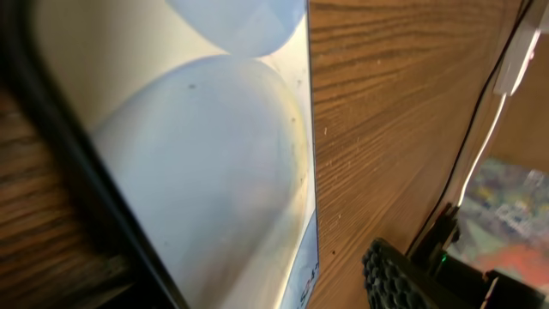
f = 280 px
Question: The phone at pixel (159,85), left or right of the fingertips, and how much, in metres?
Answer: 0.025 m left

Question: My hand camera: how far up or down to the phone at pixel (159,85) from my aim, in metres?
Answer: 0.059 m up

